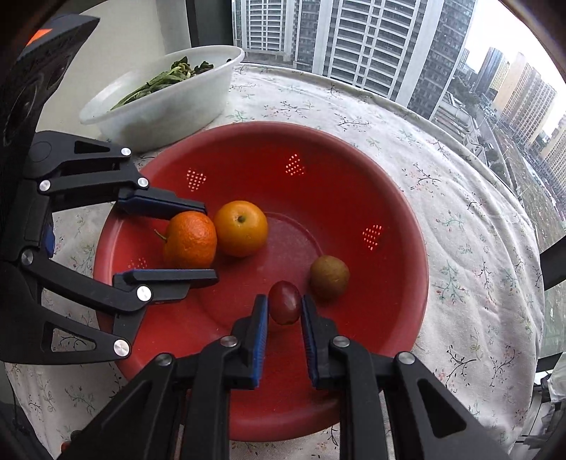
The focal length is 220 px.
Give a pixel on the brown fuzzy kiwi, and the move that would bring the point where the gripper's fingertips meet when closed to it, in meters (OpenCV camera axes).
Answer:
[329, 277], offset (0.029, -0.016, 0.006)

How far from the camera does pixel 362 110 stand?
276 millimetres

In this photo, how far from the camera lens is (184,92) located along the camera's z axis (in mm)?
161

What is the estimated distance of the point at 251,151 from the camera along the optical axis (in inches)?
6.20

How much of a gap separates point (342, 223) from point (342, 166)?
42 mm

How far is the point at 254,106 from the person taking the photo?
26.3cm

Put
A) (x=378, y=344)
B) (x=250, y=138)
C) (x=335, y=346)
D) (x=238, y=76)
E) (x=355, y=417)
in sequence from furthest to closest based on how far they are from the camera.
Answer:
1. (x=238, y=76)
2. (x=250, y=138)
3. (x=378, y=344)
4. (x=335, y=346)
5. (x=355, y=417)

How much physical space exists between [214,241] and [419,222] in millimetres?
189

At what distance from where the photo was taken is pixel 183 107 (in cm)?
17.9

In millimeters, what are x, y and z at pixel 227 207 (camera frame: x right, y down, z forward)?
(-37, -25, 141)

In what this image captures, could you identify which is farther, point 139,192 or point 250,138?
point 250,138

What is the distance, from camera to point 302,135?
0.149 meters

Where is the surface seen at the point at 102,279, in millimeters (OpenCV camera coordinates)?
(-104, 19, 93)

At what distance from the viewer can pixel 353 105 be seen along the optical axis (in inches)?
11.02

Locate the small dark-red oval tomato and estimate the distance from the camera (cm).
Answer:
(284, 302), 11.7 cm

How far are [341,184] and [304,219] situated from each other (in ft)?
0.137

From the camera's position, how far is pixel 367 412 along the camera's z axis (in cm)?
4.2

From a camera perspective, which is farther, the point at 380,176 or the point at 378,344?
the point at 380,176

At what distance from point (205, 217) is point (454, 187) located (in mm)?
297
